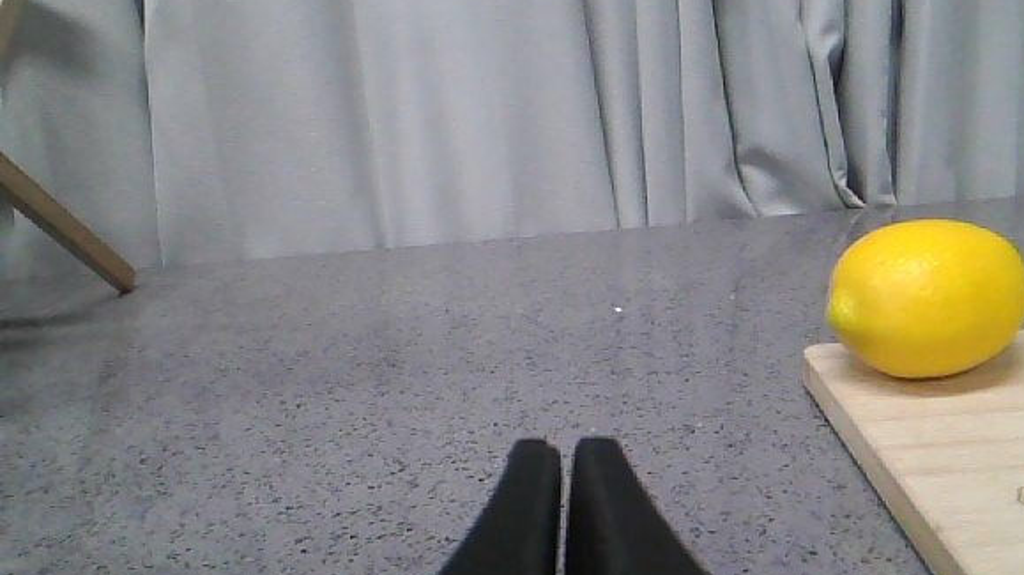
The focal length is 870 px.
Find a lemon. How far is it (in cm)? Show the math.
Pixel: (929, 296)
Edge pixels: (929, 220), (929, 375)
Size in pixels = 375 - 220 = 155 px
True size ≈ 6.5 cm
Depth = focal length × true size / size in pixels = 870 × 6.5 / 155 = 36.5 cm
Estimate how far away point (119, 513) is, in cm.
35.5
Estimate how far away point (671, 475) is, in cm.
34.9
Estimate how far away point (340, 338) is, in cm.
53.3
